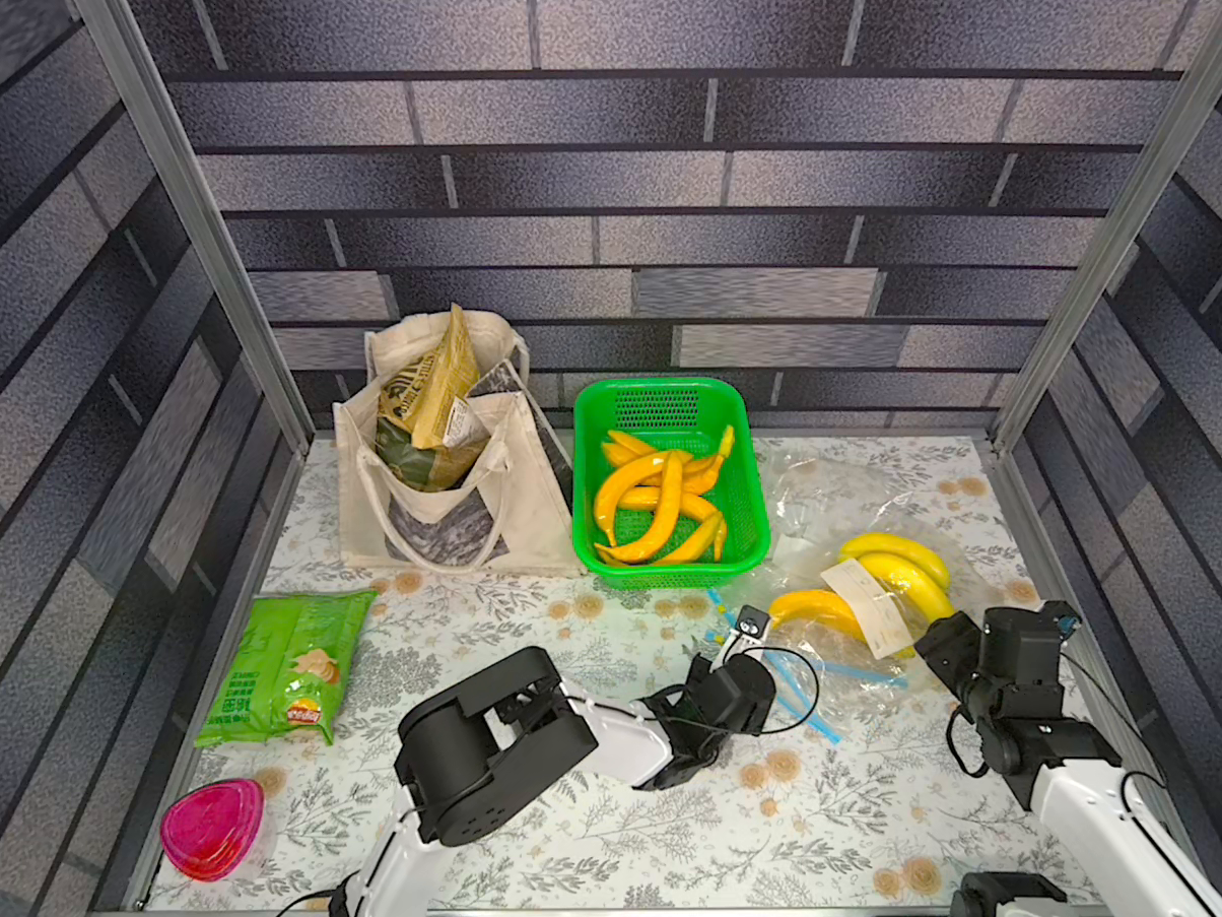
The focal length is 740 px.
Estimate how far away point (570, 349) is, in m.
1.156
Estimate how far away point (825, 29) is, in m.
0.820
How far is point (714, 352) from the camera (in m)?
1.159
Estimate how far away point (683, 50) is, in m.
0.834
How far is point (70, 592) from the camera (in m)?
0.748
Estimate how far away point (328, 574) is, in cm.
106.4
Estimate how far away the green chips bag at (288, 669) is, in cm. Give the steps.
Edge pixels: (231, 652), (344, 686)
Physical size ≈ 14.7 cm
Size in pixels = √((344 - 231)² + (686 - 652)²) = 118 px
Depth = focal length · physical size / size in pixels = 740 · 14.7 / 118 = 92.2 cm
